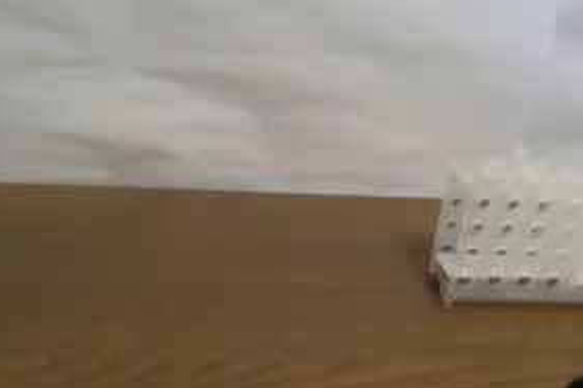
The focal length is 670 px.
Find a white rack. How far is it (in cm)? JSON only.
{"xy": [554, 233], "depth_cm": 47.3}
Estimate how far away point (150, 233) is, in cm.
55.3
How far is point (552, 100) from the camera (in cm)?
60.9
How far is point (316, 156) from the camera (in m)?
0.62
